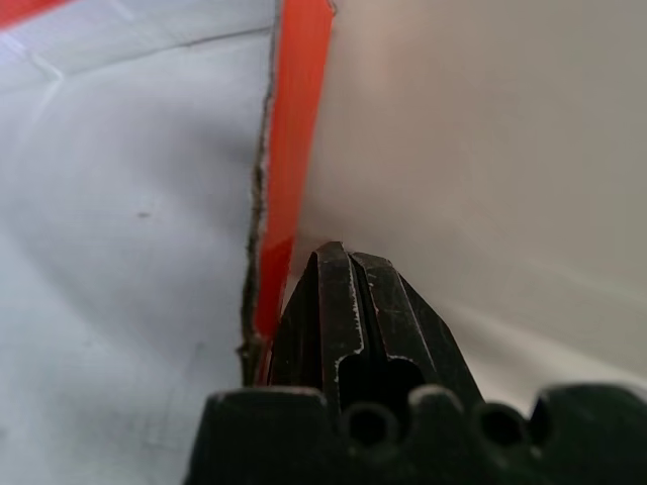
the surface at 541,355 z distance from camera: 96 mm
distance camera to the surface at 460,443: 54 mm
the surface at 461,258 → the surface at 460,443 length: 53 mm
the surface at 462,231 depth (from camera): 99 mm
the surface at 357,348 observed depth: 63 mm
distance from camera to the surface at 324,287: 74 mm
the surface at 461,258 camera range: 100 mm
